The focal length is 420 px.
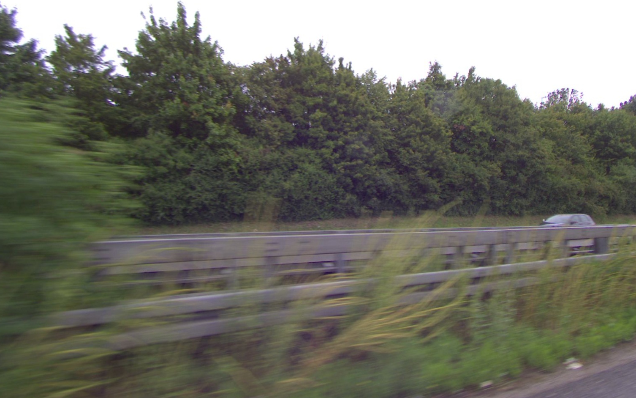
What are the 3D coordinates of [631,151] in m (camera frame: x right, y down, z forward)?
(40.44, -5.94, 51.60)

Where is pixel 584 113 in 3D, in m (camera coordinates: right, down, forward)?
(35.24, -10.83, 53.16)

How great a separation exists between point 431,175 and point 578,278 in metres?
30.4

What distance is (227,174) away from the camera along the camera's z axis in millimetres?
26719

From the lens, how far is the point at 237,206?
87.5ft

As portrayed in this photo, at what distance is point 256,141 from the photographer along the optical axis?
94.0 ft

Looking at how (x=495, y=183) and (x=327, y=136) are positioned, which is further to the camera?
(x=495, y=183)

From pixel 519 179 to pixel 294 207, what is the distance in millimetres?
23000

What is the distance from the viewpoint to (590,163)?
5066 centimetres

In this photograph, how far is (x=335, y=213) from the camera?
31.0 m

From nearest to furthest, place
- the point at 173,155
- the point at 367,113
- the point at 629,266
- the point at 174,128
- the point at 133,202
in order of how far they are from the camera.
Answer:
the point at 133,202
the point at 629,266
the point at 173,155
the point at 174,128
the point at 367,113

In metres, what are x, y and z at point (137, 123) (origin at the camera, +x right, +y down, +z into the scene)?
(-10.54, -4.25, 25.00)

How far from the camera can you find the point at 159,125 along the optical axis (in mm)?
25403

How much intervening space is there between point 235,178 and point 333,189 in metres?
7.33

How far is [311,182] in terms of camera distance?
29.2 m

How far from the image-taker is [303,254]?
333 centimetres

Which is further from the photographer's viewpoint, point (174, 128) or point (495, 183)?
point (495, 183)

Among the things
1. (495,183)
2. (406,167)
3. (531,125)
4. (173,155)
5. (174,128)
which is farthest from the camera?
(531,125)

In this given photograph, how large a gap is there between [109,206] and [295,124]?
2907 centimetres

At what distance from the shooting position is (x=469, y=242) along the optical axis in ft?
16.7

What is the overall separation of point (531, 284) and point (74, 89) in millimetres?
26127

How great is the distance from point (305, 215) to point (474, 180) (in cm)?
1617

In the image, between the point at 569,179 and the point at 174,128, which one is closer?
the point at 174,128
